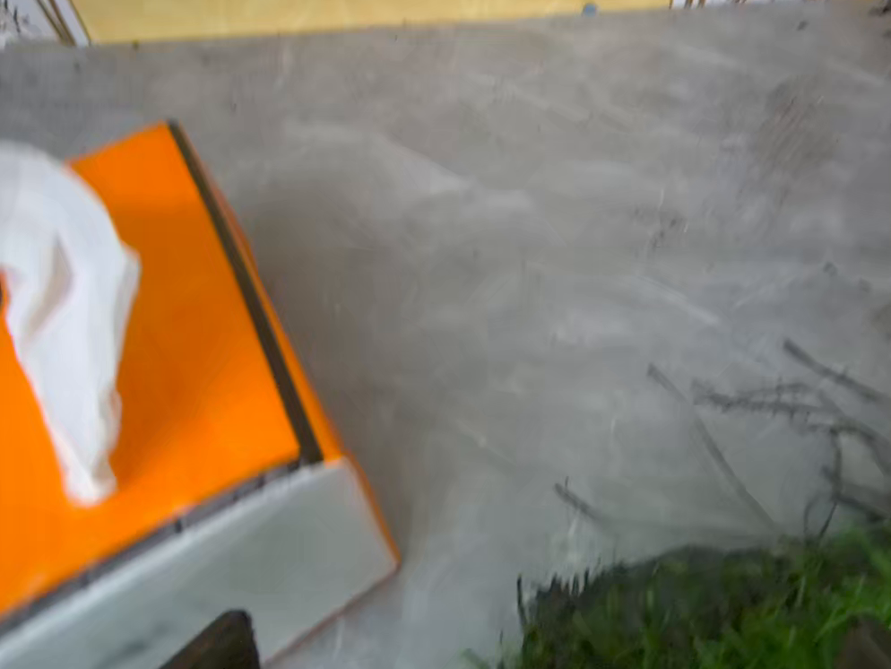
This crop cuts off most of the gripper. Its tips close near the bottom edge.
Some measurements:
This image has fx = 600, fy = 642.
gripper-frame in-plane TCP move to the orange carton @ x=182, y=378 (meters) = 0.09 to the left, then 0.01 up
end effector to the orange carton @ x=182, y=378 axial (meters) = 0.06
